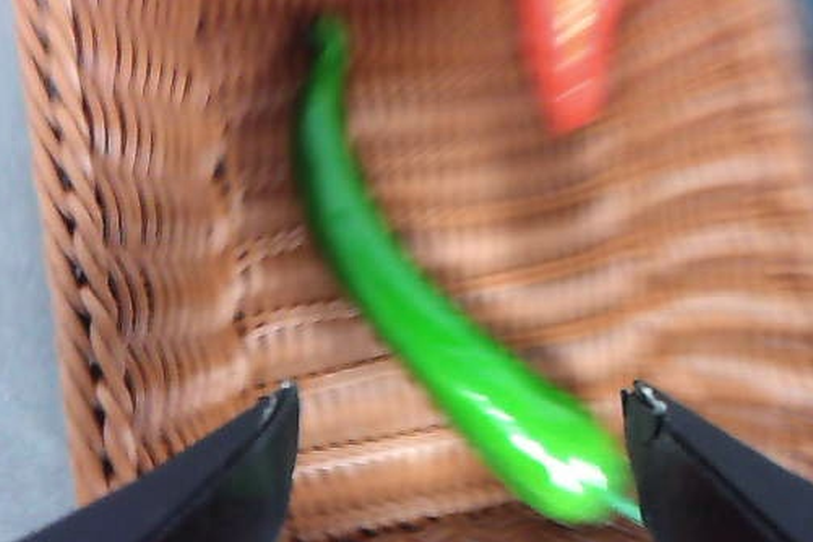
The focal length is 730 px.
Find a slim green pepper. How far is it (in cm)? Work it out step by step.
Location: (429, 325)
Opposite edges: (302, 96), (590, 524)
Apparent size = √((590 - 302)² + (524 - 96)²) = 516 px
Physical size ≈ 14.6 cm
Distance from the camera = focal length × physical size / apparent size = 730 × 14.6 / 516 = 20.7 cm
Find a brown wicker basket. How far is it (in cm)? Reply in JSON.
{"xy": [130, 193], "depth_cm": 17.9}
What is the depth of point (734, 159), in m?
0.212
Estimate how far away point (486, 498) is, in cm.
22.3
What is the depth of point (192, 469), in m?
0.098
